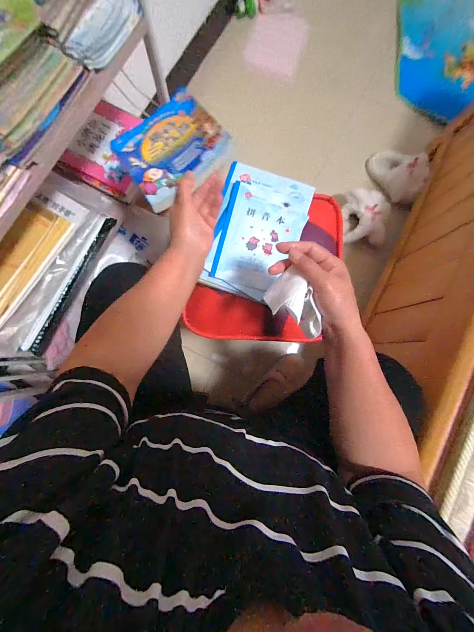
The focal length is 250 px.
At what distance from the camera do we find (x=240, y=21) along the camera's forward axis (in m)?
1.067

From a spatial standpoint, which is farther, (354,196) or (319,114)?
(319,114)

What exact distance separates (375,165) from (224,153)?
2.855ft

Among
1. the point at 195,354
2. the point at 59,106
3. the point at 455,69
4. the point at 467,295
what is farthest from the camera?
the point at 455,69

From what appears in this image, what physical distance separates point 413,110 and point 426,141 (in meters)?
0.174

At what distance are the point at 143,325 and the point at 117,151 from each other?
0.320 m

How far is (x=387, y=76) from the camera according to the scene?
1.204m

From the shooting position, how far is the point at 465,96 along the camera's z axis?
1.126 meters

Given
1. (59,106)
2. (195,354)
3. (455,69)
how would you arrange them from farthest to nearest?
(455,69) > (195,354) > (59,106)

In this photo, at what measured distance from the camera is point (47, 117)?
0.353 meters

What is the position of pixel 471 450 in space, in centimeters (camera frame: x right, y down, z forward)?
(31.9, 18.4, 34.2)

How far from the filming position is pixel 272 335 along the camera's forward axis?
0.505 meters

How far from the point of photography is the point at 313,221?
58.2cm

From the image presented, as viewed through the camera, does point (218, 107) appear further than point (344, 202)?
Yes

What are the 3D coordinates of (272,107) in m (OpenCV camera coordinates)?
(0.182, -1.080, 1.300)

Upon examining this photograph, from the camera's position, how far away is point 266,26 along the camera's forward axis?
1.080 m

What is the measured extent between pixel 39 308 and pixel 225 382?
0.546 metres

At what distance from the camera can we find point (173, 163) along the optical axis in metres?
0.403

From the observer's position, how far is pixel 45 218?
0.451 m

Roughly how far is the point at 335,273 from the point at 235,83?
1.430m

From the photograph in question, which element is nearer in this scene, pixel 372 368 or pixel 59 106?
pixel 372 368

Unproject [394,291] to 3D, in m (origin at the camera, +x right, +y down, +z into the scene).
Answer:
(0.463, -0.072, 0.735)

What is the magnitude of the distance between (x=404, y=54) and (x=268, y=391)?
1.650 meters
